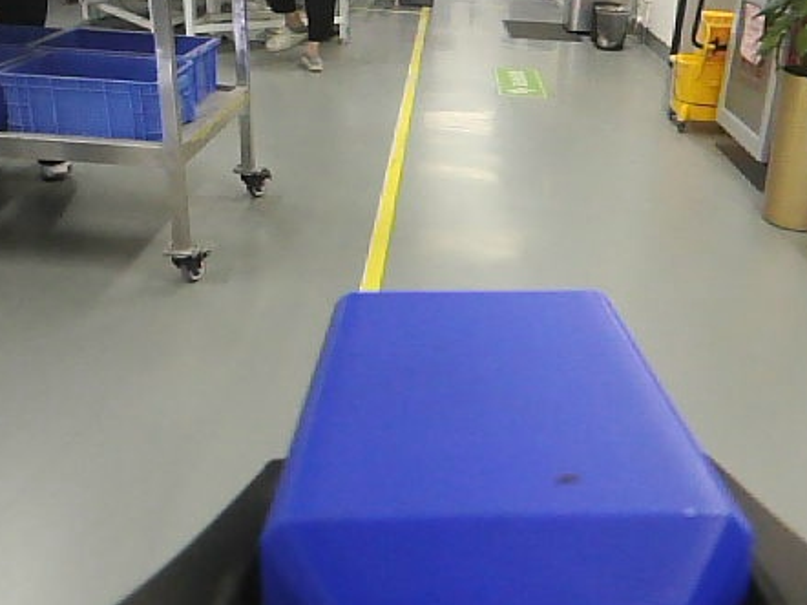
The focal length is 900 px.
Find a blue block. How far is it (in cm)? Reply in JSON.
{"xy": [506, 532], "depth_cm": 8.9}
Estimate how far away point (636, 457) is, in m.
0.099
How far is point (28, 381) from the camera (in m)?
2.000
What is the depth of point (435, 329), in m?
0.142
